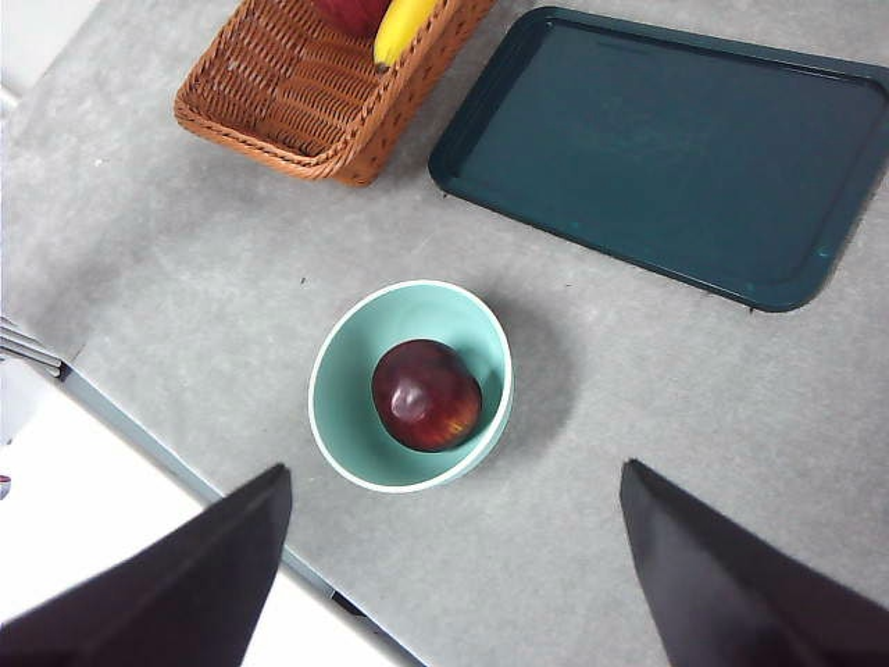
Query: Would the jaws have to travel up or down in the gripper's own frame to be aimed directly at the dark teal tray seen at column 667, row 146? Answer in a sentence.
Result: In the gripper's own frame, pointing straight at the dark teal tray seen at column 667, row 146 requires the gripper to move up.
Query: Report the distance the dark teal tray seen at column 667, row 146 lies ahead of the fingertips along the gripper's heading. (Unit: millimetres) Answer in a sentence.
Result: The gripper's remaining advance to be level with the dark teal tray seen at column 667, row 146 is 305 millimetres.
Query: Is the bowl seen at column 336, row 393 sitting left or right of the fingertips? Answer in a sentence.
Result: In the photo, the bowl seen at column 336, row 393 is found to the left of the gripper.
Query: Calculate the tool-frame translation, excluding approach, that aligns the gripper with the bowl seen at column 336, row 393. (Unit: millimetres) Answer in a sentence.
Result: The in-plane displacement from the gripper axis to the bowl seen at column 336, row 393 amounts to 73 millimetres left and 101 millimetres down.
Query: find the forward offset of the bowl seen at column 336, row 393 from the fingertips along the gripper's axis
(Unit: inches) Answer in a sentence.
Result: The bowl seen at column 336, row 393 lies ahead of the gripper tips, along the gripper axis, by 9.3 inches.
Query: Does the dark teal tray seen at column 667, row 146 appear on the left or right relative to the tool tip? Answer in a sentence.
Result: To center on the dark teal tray seen at column 667, row 146, the arm must translate right.
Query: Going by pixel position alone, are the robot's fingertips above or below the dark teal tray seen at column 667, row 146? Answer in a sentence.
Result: The robot's fingertips appear below the dark teal tray seen at column 667, row 146 in the image.
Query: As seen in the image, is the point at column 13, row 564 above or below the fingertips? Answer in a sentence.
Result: The point at column 13, row 564 appears below the fingertips in the image.
